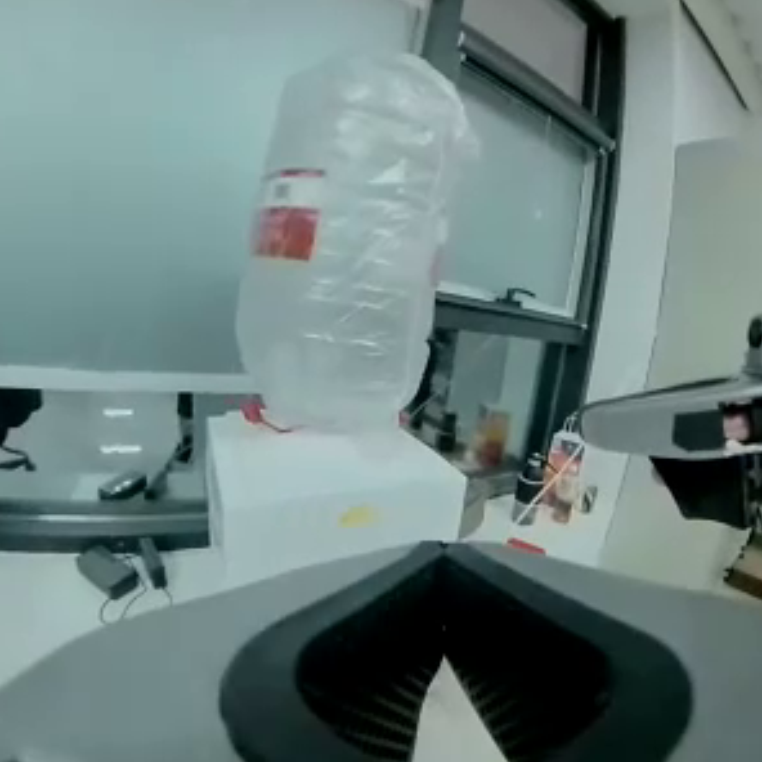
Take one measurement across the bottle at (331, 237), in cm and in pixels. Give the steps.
True size ≈ 21.7 cm
Edge pixels: (255, 219), (435, 262)
Apparent size = √((435 − 255)² + (262 − 219)²) = 185 px
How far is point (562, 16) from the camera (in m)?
1.381
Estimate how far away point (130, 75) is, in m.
0.623
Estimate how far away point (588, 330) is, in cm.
157.4
